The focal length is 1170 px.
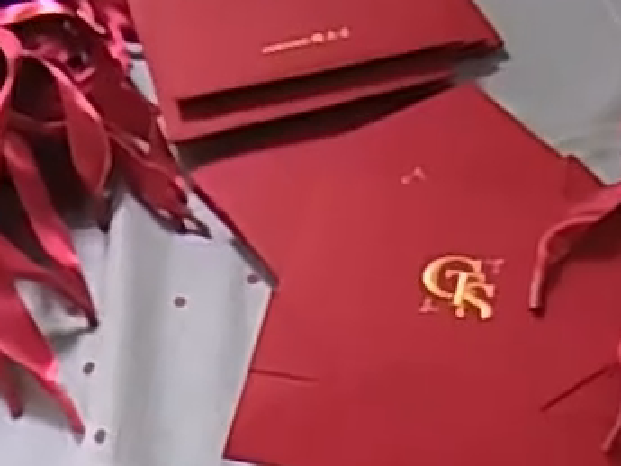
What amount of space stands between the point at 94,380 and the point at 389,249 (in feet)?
0.419

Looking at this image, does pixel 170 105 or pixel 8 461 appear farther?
pixel 170 105

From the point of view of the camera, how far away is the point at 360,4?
1.955ft

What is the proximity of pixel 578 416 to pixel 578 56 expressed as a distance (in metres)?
0.268

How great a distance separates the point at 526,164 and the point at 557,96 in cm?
7.9

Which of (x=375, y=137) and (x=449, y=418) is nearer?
(x=449, y=418)

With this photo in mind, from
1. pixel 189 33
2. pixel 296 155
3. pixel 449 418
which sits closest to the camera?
pixel 449 418

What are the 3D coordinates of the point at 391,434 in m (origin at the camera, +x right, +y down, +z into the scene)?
(0.028, 0.071, 0.405)

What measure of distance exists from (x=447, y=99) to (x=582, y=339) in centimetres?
17.9

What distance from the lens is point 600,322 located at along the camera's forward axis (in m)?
0.419

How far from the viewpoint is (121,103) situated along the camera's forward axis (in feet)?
1.826

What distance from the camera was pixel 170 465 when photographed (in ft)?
1.366

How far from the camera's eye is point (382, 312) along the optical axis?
43.8 cm

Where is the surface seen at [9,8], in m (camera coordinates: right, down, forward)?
(-0.144, -0.108, 0.562)

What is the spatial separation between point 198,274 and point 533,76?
21.2 cm

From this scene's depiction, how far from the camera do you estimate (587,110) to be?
1.850ft

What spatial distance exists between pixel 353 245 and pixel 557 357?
0.326ft

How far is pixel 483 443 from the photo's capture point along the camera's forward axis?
1.303 feet

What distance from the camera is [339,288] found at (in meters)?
0.449

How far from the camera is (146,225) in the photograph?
51.9 cm

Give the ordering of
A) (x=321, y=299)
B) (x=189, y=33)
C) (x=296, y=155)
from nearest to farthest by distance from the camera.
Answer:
(x=321, y=299)
(x=296, y=155)
(x=189, y=33)

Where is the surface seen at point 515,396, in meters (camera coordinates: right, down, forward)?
(0.071, 0.056, 0.401)
